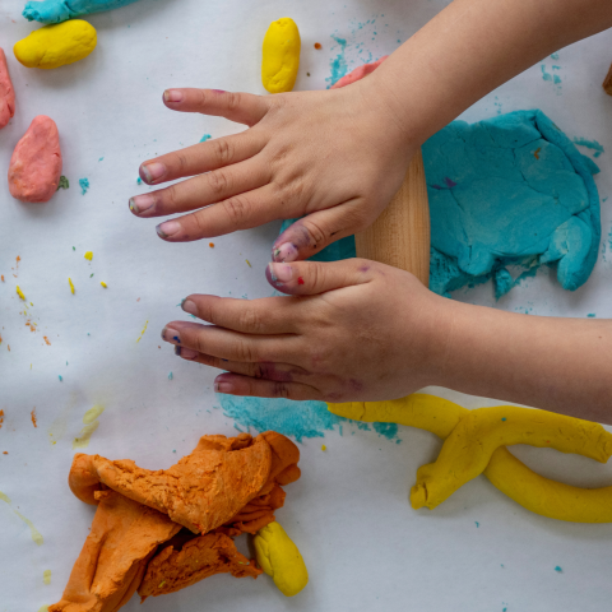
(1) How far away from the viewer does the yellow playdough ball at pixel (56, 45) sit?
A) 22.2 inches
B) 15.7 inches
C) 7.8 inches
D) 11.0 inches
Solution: B) 15.7 inches
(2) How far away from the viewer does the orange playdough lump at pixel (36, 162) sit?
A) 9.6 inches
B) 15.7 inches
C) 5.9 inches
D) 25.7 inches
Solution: B) 15.7 inches
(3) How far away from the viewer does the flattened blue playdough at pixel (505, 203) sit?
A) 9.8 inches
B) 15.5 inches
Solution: B) 15.5 inches
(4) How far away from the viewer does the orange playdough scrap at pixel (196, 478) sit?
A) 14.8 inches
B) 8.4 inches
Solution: A) 14.8 inches
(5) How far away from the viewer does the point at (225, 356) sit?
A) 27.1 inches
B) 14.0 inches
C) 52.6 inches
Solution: B) 14.0 inches
